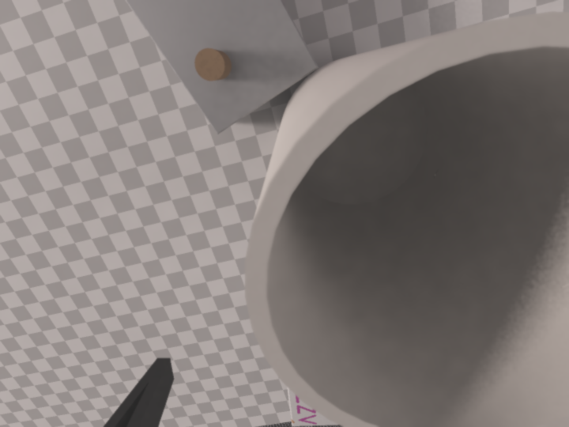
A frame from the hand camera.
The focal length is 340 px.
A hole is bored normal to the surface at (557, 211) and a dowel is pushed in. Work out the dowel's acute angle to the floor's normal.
about 90°
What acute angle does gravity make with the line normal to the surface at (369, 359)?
about 90°
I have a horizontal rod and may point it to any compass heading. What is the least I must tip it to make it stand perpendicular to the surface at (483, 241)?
about 0°
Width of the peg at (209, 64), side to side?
about 1 cm
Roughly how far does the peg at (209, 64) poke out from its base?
about 1 cm
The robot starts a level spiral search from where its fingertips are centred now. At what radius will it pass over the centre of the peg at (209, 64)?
about 9 cm
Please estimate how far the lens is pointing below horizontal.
about 67°
